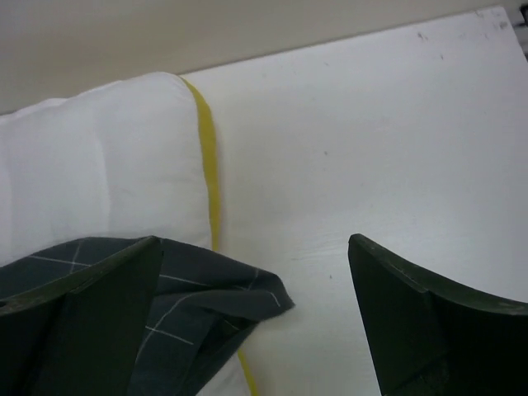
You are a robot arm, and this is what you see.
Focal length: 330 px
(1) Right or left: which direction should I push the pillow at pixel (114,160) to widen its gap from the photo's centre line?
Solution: left
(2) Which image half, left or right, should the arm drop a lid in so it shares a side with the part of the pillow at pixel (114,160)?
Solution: left
